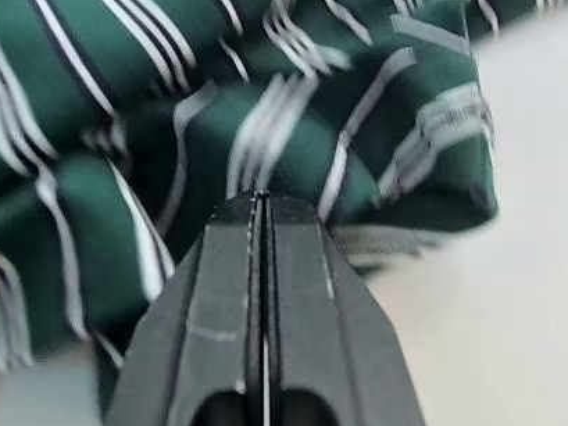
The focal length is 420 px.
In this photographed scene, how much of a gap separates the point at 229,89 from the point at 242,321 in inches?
2.92

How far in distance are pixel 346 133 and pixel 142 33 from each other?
6.1 centimetres

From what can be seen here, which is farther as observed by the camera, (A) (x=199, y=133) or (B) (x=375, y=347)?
(A) (x=199, y=133)

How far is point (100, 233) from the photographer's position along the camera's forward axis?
95 mm

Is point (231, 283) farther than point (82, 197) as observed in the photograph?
No

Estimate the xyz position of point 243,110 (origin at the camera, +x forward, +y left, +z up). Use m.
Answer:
(0.109, 0.011, 0.027)

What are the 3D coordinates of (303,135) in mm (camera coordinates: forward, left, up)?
(104, -5, 19)

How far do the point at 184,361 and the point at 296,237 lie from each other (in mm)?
27

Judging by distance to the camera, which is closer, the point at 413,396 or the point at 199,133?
the point at 413,396

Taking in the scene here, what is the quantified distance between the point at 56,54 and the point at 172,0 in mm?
35

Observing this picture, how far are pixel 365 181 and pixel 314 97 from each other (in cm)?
2.7

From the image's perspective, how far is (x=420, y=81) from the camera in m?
0.11

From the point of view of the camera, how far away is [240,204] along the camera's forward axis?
81mm

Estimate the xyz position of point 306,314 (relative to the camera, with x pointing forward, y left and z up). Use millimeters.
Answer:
(61, -3, -14)

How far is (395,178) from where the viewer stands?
105 mm

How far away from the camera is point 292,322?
0.06 m

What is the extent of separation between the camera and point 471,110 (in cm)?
10.1

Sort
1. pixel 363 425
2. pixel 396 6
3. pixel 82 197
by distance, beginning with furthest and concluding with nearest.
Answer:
1. pixel 396 6
2. pixel 82 197
3. pixel 363 425

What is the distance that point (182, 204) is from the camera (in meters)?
0.11

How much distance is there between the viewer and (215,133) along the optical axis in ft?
0.34

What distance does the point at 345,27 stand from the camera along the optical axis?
13.4 cm

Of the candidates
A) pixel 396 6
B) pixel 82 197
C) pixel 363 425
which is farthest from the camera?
pixel 396 6
